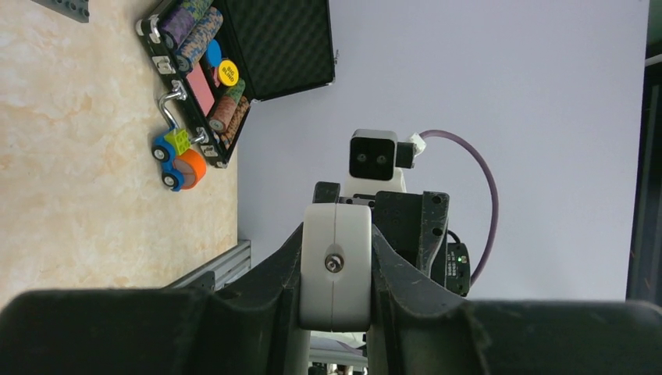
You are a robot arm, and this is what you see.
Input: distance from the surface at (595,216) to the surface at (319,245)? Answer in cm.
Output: roughly 93.0 centimeters
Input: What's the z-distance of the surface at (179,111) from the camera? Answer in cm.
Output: roughly 57.7 centimeters
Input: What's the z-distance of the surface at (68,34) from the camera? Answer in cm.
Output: roughly 37.0 centimeters
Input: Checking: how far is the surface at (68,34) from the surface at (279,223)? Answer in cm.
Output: roughly 59.5 centimeters
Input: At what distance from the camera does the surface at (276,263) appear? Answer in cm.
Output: roughly 9.6 centimeters
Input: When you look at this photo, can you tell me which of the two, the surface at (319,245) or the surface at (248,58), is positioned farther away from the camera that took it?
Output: the surface at (248,58)
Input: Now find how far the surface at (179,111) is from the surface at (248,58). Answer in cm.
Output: roughly 23.7 centimeters
